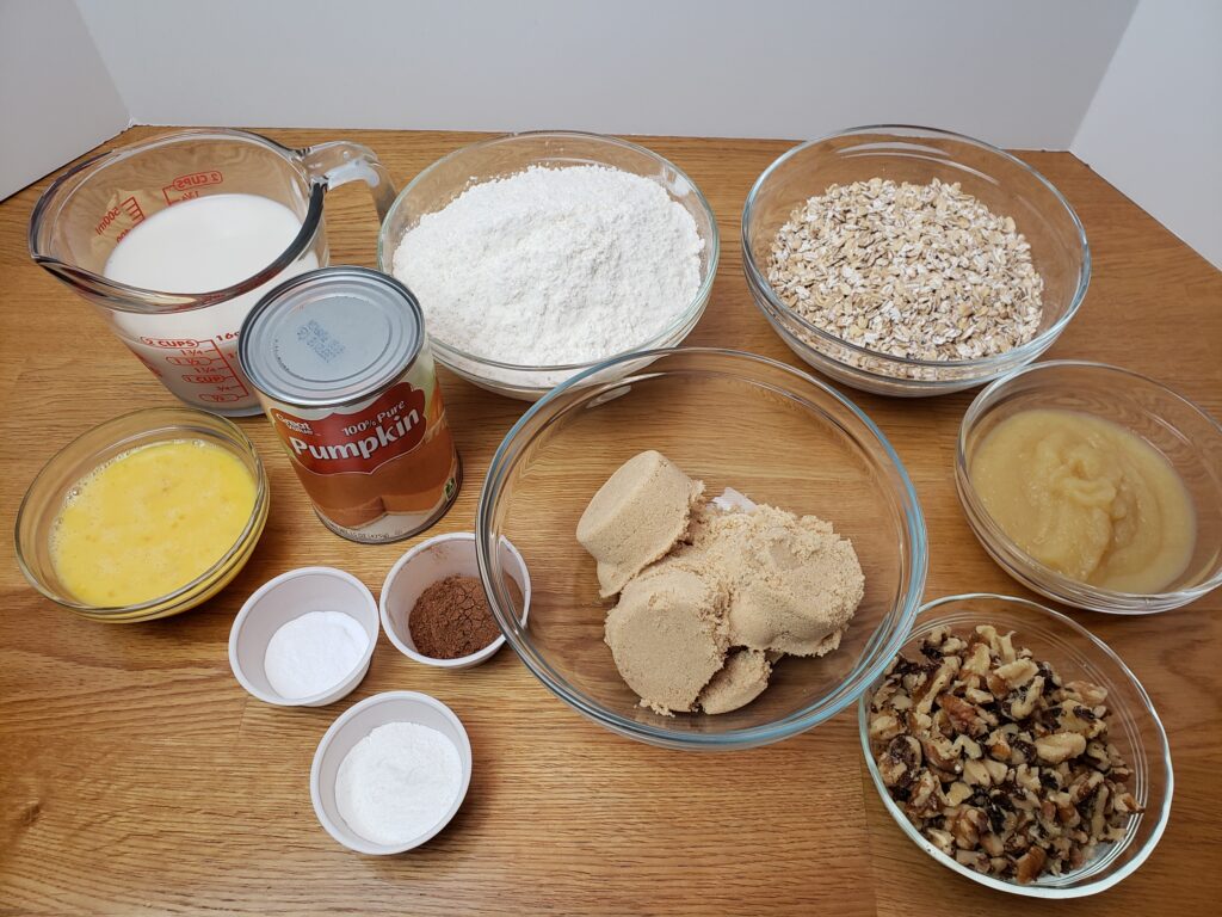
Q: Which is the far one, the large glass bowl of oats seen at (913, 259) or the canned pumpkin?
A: Looks like the large glass bowl of oats.
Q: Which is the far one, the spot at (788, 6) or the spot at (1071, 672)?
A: Looks like the spot at (788, 6).
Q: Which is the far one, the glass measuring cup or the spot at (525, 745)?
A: Looks like the glass measuring cup.
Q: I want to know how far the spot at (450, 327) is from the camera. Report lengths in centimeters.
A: Depth: 61.6 cm.
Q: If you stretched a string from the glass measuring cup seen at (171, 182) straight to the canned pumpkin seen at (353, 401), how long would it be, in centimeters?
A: ~22.6 cm
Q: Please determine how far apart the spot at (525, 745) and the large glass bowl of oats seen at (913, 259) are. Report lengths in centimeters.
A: I get 32.4 cm.
